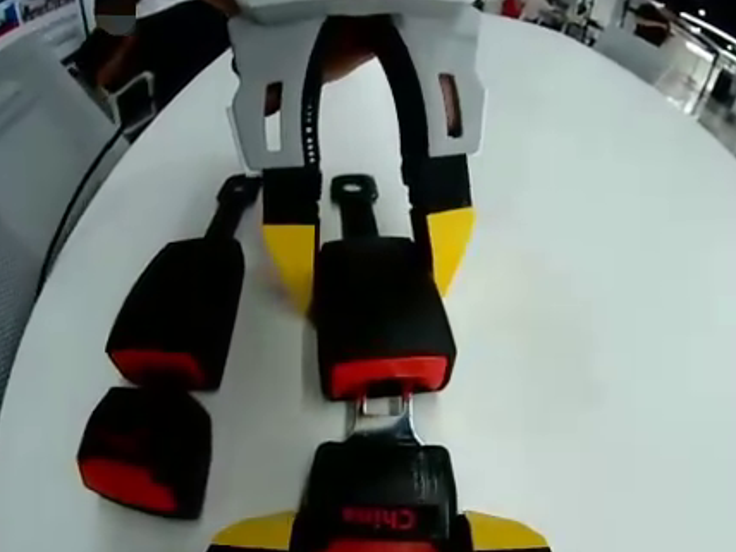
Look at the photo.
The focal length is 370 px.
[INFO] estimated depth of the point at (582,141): 13.4 inches
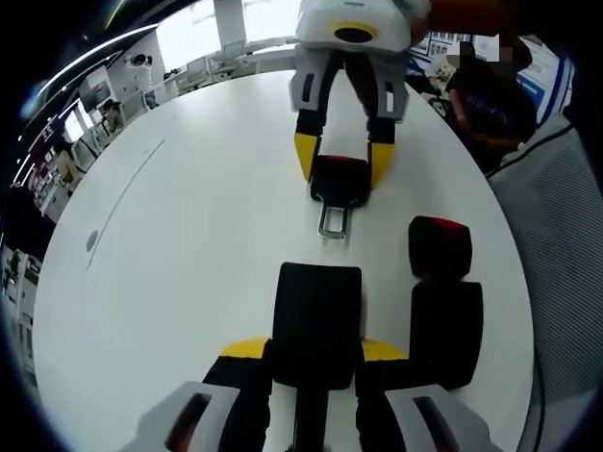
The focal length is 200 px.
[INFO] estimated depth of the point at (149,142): 13.2 inches
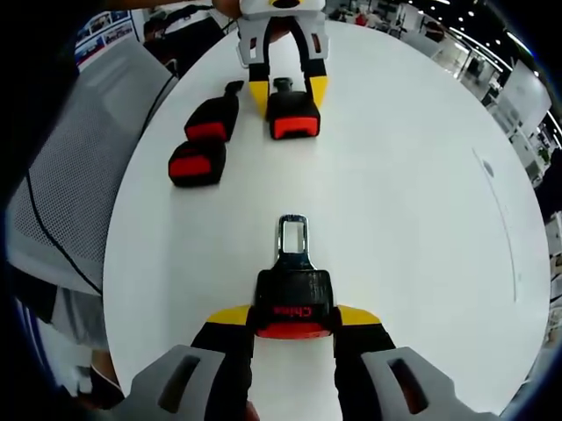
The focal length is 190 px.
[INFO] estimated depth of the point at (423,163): 7.3 inches
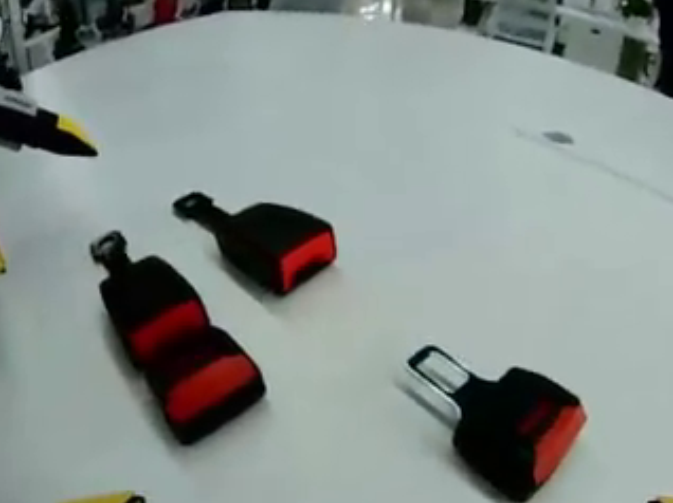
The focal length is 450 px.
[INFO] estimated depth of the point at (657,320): 9.9 inches
